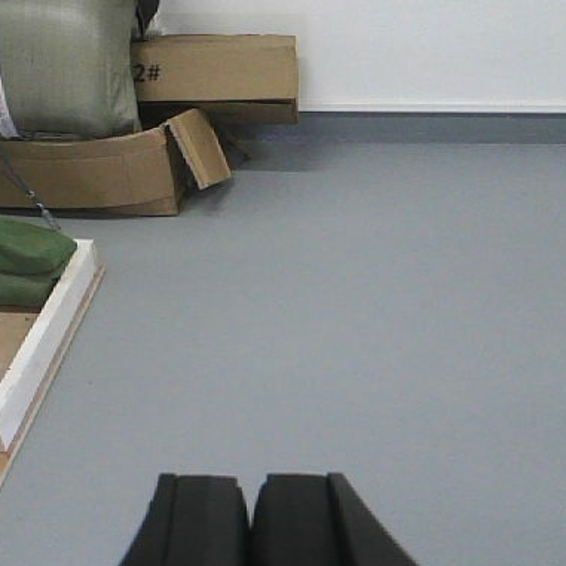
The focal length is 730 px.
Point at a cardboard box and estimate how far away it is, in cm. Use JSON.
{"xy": [239, 77], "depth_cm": 215.1}
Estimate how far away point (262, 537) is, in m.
0.123
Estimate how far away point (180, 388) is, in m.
1.522
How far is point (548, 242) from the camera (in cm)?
196.7
